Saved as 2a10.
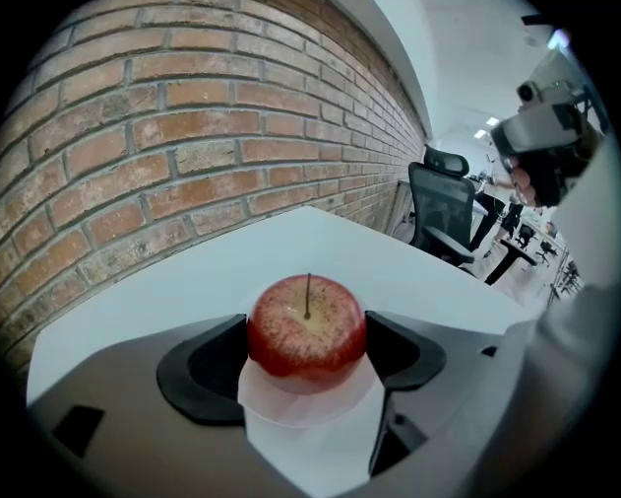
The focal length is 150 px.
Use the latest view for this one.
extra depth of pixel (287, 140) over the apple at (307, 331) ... 22 cm.
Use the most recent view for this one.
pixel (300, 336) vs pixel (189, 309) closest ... Pixel (300, 336).
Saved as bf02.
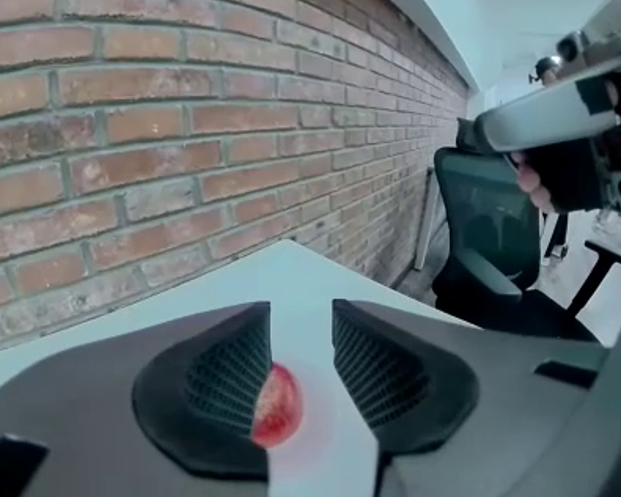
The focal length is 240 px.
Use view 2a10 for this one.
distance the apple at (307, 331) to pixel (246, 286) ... 14 cm.
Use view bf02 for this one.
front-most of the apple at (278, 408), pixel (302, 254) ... The apple at (278, 408).
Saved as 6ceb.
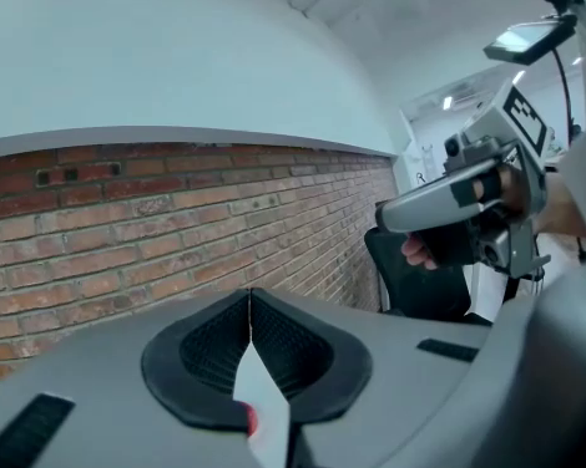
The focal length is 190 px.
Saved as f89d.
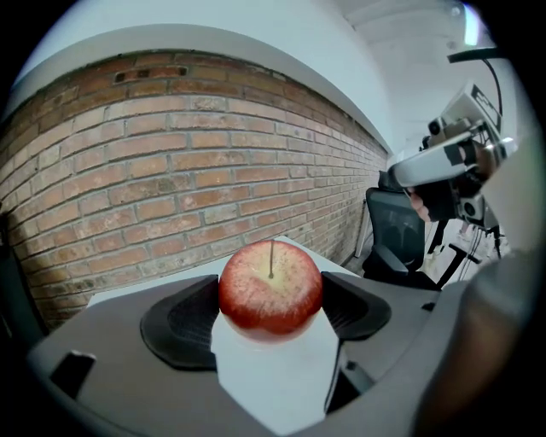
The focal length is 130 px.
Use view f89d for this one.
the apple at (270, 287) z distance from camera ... 6 cm.
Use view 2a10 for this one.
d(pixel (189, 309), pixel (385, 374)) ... 22 cm.
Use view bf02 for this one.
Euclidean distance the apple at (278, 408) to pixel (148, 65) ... 41 cm.
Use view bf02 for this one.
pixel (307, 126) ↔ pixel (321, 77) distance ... 12 cm.
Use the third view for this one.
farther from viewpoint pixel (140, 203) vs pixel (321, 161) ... Pixel (321, 161).
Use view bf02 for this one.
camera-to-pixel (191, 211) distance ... 36 cm.
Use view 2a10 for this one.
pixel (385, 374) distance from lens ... 8 cm.
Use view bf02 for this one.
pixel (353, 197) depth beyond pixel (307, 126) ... 25 cm.
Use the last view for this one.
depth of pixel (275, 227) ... 54 cm.
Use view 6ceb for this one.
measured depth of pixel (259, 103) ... 53 cm.
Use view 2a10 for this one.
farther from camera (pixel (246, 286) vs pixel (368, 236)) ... Pixel (368, 236).
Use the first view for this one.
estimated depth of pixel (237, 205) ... 28 cm.
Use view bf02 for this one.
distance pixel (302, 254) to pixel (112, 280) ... 34 cm.
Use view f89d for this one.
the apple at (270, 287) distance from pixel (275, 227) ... 48 cm.
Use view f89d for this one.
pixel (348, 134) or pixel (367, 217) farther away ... Pixel (367, 217).
